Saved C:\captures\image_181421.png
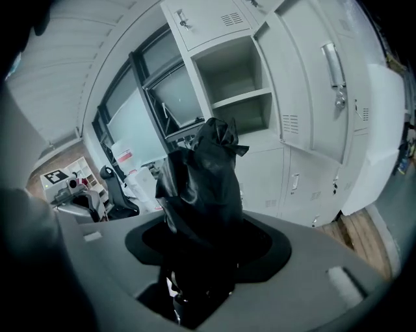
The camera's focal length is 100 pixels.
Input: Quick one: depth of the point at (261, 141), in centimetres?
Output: 39.7
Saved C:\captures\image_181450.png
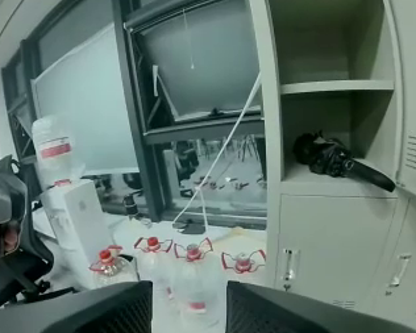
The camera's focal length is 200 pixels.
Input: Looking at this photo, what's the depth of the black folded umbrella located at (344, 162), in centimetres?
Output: 39.4
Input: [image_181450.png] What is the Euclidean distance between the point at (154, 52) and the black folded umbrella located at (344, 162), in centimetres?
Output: 147.2
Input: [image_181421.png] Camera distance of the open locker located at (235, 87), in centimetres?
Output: 59.0
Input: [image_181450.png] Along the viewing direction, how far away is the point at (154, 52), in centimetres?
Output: 138.0
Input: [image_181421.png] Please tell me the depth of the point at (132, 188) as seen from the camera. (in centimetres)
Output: 117.5
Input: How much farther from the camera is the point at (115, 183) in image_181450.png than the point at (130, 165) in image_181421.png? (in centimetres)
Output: 73.2
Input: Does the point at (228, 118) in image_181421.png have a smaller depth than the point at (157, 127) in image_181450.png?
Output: yes
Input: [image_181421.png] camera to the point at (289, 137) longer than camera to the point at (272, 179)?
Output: no
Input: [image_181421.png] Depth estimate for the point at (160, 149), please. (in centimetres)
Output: 156.1
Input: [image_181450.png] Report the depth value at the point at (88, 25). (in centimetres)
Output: 149.8
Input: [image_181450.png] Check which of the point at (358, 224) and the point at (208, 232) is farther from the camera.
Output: point at (208, 232)
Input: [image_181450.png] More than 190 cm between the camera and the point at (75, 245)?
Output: no
